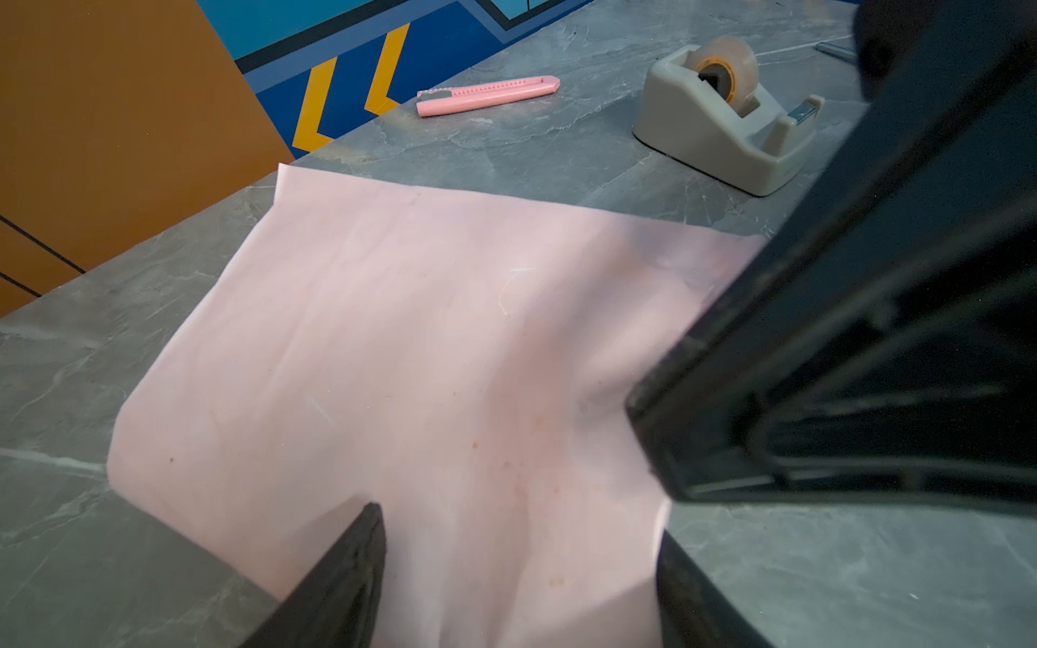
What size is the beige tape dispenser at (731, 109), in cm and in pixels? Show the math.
True span ≈ 11.7 cm
Edges: (649, 70), (808, 147)
Apparent span = √((808 − 649)² + (147 − 70)²) = 177 px
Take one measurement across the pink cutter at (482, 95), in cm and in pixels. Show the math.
True span ≈ 13.9 cm
Edges: (417, 104), (559, 86)
Apparent span = √((559 − 417)² + (104 − 86)²) = 143 px
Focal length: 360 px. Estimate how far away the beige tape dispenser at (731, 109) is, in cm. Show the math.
Depth = focal length × true span / apparent span = 360 × 11.7 / 177 = 23.8 cm
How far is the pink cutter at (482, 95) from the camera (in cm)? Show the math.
Depth = focal length × true span / apparent span = 360 × 13.9 / 143 = 35.0 cm
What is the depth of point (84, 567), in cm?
17.9
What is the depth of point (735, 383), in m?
0.046
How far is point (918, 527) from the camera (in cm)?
14.6
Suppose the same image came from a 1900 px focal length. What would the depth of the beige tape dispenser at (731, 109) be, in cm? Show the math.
Depth = focal length × true span / apparent span = 1900 × 11.7 / 177 = 125.6 cm
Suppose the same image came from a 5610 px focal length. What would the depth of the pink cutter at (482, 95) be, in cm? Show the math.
Depth = focal length × true span / apparent span = 5610 × 13.9 / 143 = 545.3 cm
